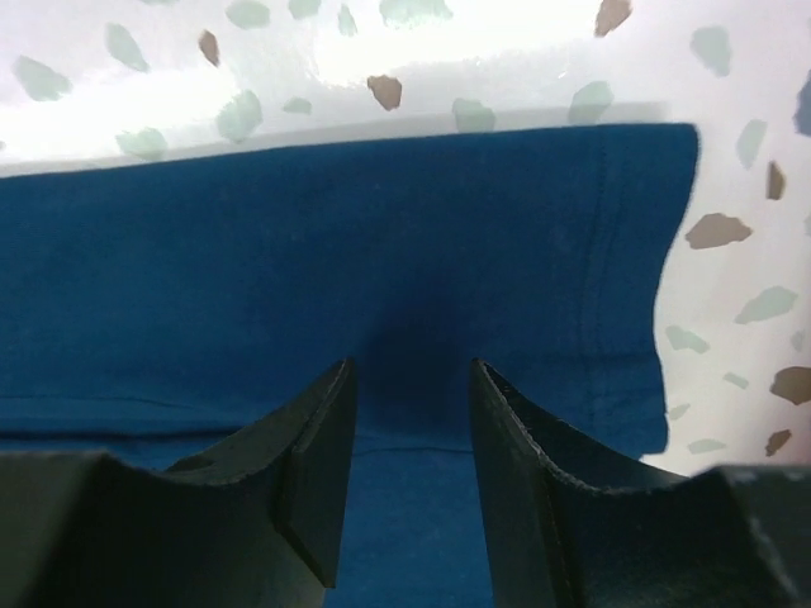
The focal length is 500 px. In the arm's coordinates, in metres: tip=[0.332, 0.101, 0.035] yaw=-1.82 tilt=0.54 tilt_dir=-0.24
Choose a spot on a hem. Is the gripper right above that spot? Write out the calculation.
Hem: at (638, 241)
Where the gripper would land: (412, 343)
Offset right in the image ≈ 0.072 m
Offset up in the image ≈ 0.035 m
Image right, in the arm's axes = (cos(yaw), sin(yaw)) = (cos(-1.82), sin(-1.82)) = (-0.247, -0.969)
Image up, in the arm's axes = (-sin(yaw), cos(yaw)) = (0.969, -0.247)
Move = offset right · image right + offset up · image up = 0.072 · (-0.247, -0.969) + 0.035 · (0.969, -0.247) = (0.016, -0.078) m
Goal = tip + move = (0.332, 0.101) + (0.016, -0.078) = (0.348, 0.023) m
Length of the move = √(0.016² + (-0.078)²) = 0.080 m
Lined up (within 0.02 m)? 0.080 ≥ 0.02, so no
